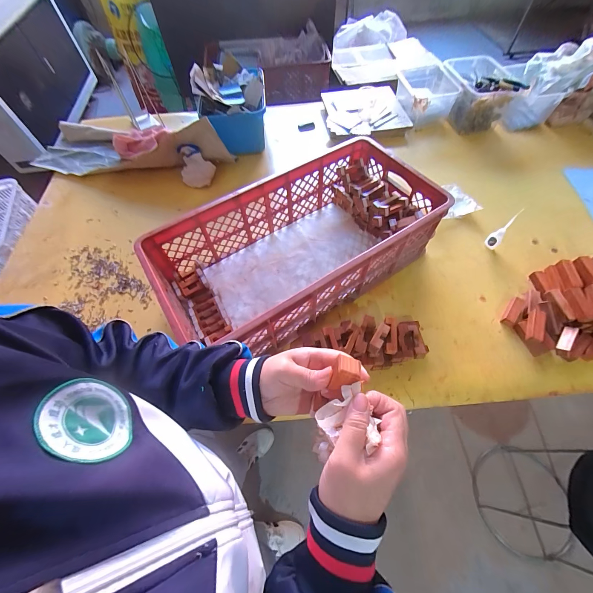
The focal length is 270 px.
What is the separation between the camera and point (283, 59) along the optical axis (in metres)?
1.295

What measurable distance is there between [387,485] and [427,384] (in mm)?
440

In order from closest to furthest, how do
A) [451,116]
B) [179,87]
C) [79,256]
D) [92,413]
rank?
[92,413] → [79,256] → [451,116] → [179,87]

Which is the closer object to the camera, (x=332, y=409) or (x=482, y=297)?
(x=332, y=409)

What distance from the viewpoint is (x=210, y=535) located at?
20.5 cm

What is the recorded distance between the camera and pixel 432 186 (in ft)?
2.118

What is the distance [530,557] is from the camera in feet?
3.067

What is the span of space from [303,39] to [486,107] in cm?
95.5

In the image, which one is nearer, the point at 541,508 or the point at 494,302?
the point at 494,302

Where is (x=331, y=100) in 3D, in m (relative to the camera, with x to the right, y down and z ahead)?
(0.137, -0.762, 1.066)

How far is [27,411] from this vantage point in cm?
17.0

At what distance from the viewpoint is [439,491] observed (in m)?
1.042

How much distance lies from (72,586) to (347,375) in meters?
0.209

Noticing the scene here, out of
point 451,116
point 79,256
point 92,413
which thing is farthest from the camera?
point 451,116

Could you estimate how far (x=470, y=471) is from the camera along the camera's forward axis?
1.051 m

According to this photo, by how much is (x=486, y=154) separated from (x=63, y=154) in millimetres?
1511

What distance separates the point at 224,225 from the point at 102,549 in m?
0.610

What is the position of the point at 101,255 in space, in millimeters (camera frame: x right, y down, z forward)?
(-553, -117, 777)

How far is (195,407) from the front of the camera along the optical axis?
11.07 inches

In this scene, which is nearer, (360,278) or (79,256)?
(360,278)

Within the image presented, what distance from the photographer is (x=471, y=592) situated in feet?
3.081

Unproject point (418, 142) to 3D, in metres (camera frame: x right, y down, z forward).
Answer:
(0.448, -0.567, 1.008)

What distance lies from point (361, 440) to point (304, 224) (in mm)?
673
